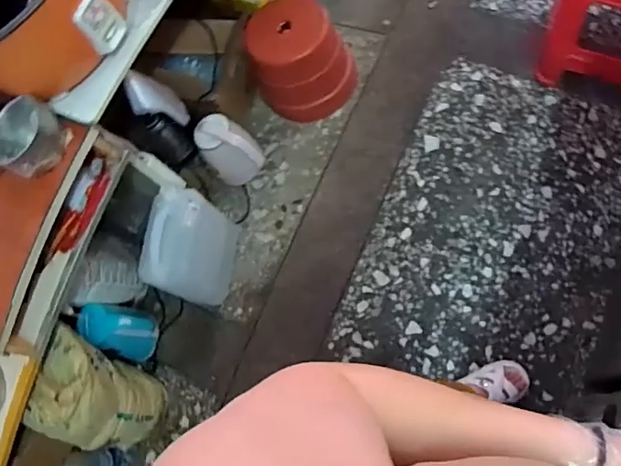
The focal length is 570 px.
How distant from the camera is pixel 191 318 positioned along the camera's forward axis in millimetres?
1631

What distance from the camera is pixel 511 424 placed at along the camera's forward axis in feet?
1.125

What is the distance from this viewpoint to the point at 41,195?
0.977m

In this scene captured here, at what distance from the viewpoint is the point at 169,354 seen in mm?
1620

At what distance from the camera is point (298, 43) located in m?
1.502

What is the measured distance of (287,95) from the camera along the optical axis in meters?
1.630

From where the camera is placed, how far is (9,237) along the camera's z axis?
95.8 cm

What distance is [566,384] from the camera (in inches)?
49.32

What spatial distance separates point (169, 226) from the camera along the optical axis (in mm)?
1333
